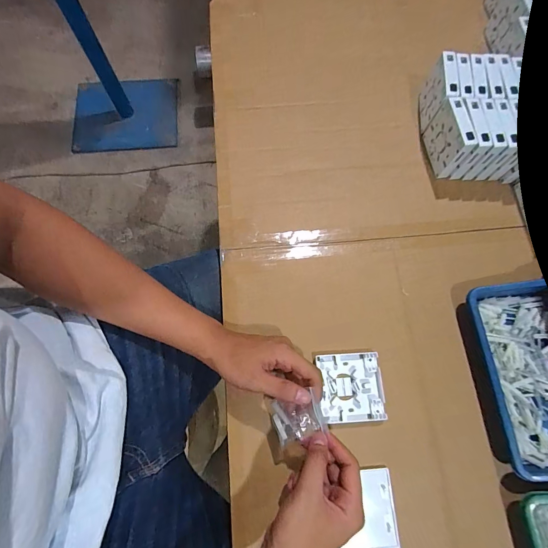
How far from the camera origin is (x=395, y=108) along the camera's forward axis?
589 mm

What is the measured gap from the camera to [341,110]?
0.59 meters

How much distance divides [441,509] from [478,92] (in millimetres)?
588

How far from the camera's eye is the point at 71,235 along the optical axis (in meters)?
0.34

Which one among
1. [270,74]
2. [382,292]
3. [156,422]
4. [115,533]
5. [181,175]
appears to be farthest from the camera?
[181,175]

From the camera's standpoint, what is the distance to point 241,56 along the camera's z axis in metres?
0.62

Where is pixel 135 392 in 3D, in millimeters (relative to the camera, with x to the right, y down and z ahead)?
(-162, 139, 379)

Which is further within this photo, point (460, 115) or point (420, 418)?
point (460, 115)

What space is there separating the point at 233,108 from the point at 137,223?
0.88 metres

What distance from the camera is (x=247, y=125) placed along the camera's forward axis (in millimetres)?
566

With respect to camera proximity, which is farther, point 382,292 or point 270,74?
point 270,74

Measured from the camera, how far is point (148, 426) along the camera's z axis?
37.0 centimetres

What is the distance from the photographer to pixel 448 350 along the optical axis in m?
0.44

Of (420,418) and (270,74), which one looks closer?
(420,418)

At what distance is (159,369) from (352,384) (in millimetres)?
255

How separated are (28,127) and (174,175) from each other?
680 mm

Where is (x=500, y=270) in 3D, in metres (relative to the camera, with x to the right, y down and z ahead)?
(0.347, -0.006, 0.497)

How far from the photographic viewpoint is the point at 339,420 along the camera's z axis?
0.42 meters

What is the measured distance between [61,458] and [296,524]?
21.7 centimetres

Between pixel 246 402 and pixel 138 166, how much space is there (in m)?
1.26

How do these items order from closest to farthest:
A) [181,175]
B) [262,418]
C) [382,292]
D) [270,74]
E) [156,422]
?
[156,422], [262,418], [382,292], [270,74], [181,175]

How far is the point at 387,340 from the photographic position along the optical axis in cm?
45.5

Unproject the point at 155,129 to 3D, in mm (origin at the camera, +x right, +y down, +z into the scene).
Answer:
(-527, -643, 1443)
